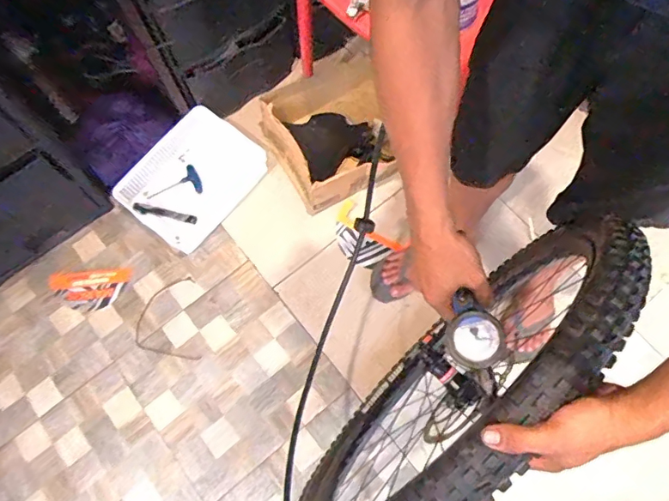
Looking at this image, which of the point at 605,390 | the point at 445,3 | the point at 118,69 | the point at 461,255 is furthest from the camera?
the point at 118,69

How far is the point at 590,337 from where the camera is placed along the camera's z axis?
464 mm

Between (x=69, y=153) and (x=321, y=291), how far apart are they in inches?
26.11

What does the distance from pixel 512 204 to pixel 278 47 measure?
0.73 meters

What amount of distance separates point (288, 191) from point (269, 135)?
15.6 centimetres

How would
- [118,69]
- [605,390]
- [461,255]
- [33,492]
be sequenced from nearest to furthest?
[605,390] → [461,255] → [33,492] → [118,69]

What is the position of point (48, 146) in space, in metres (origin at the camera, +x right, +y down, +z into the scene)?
(-0.624, -0.228, 1.053)

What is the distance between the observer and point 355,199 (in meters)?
1.23

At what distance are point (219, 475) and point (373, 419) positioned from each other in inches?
14.61

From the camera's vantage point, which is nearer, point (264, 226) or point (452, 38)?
point (452, 38)

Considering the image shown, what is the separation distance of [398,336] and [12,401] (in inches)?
35.64

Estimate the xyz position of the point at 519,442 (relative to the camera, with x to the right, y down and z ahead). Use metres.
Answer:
(0.165, 0.170, 0.428)

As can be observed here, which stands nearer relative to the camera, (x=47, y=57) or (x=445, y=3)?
(x=445, y=3)

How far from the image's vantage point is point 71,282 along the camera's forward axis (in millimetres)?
1206

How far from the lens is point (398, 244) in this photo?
47.82 inches

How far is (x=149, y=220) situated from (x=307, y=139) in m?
0.47

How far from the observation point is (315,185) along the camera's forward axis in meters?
1.15

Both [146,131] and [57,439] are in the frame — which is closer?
[57,439]

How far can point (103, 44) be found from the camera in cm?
122.6

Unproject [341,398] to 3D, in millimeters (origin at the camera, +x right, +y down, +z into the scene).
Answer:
(16, 335, 1091)

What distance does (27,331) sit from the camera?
1.17 meters

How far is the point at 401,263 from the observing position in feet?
3.82

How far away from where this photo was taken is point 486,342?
0.51 metres
